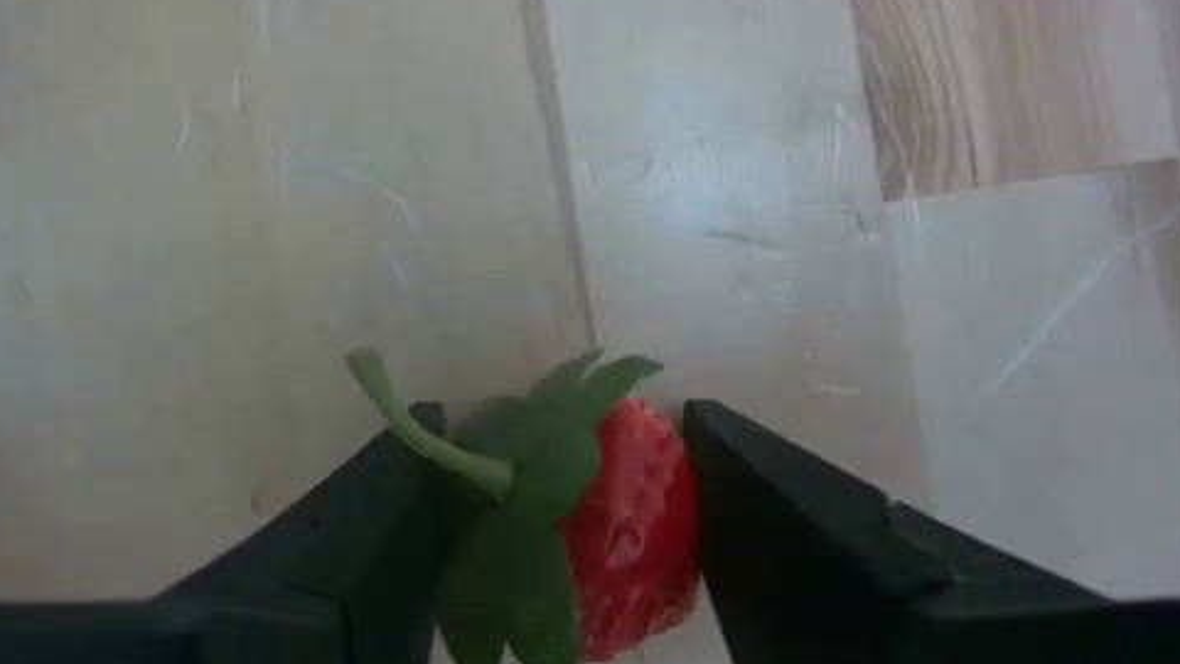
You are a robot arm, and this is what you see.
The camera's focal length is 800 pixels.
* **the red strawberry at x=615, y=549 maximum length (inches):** 1.1
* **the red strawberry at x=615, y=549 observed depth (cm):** 9.0
